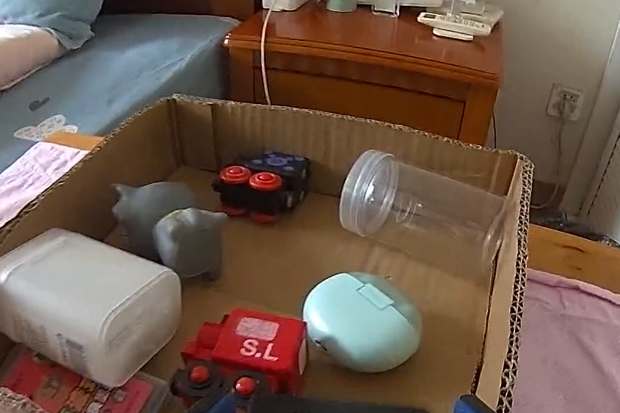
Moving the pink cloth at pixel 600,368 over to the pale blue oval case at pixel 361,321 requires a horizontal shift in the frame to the left.
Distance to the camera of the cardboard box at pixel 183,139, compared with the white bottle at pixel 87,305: farther.
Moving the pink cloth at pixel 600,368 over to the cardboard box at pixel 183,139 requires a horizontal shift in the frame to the left.
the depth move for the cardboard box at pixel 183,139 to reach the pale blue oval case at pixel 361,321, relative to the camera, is closer
